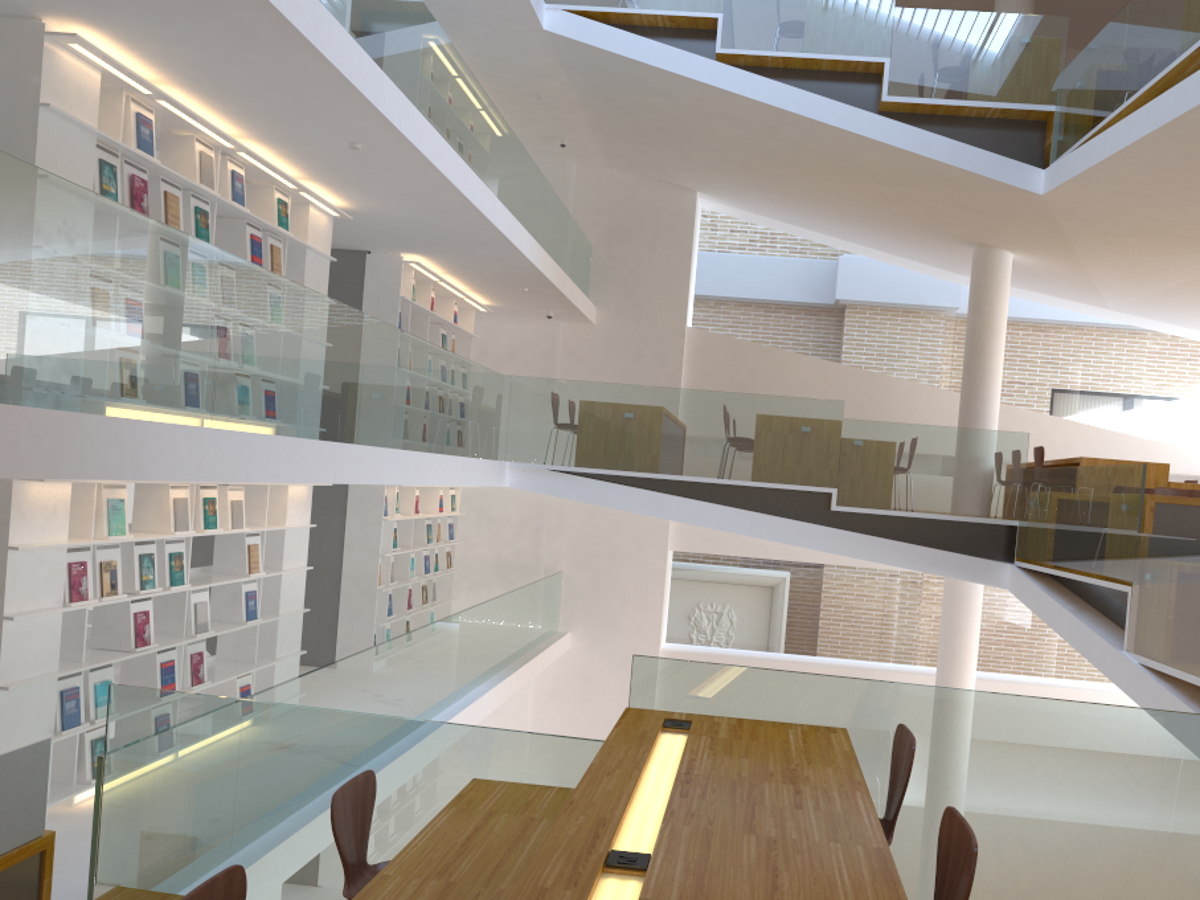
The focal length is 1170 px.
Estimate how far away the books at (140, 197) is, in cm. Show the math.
Edges: (138, 174), (139, 213)
Physical size ≈ 21.0 cm
Size in pixels = sqrt((139 - 138)^2 + (213 - 174)^2) = 39 px
Distance from the camera = focal length * physical size / size in pixels = 1170 * 21.0 / 39 = 630.0 cm
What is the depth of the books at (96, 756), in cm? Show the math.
Edges: (97, 736), (94, 777)
Physical size ≈ 22.5 cm
Size in pixels = sqrt((97 - 94)^2 + (777 - 736)^2) = 41 px
Distance from the camera = focal length * physical size / size in pixels = 1170 * 22.5 / 41 = 642.1 cm
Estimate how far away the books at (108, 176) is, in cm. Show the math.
Edges: (108, 157), (108, 199)
Physical size ≈ 21.3 cm
Size in pixels = 199 - 157 = 42 px
Distance from the camera = focal length * physical size / size in pixels = 1170 * 21.3 / 42 = 593.4 cm
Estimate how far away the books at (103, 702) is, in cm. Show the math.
Edges: (102, 679), (102, 719)
Physical size ≈ 21.4 cm
Size in pixels = 719 - 679 = 40 px
Distance from the camera = focal length * physical size / size in pixels = 1170 * 21.4 / 40 = 626.0 cm
